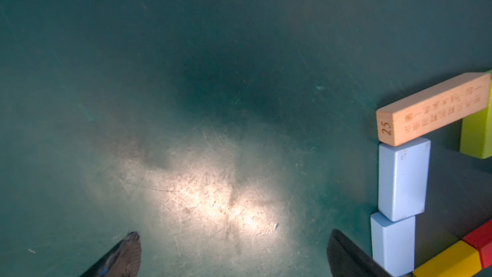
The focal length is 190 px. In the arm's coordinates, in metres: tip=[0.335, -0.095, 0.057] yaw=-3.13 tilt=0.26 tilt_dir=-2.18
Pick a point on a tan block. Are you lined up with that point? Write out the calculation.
Tan block: pixel (433, 108)
Going straight down, the gripper lands at: (227, 179)
Gap right in the picture ≈ 0.142 m
Gap up in the picture ≈ 0.046 m
Picture right, in the arm's axes = (cos(yaw), sin(yaw)) = (cos(-3.13), sin(-3.13)) = (-1.000, -0.012)
Picture up, in the arm's axes = (-sin(yaw), cos(yaw)) = (0.012, -1.000)
Move = gap right × picture right + gap up × picture up = 0.142 × (-1.000, -0.012) + 0.046 × (0.012, -1.000) = (-0.141, -0.048) m
New position = tip + move = (0.335, -0.095) + (-0.141, -0.048) = (0.194, -0.143) m
Length of the move = √((-0.141)² + (-0.048)²) = 0.149 m
Lined up (within 0.02 m)? 0.149 ≥ 0.02, so no
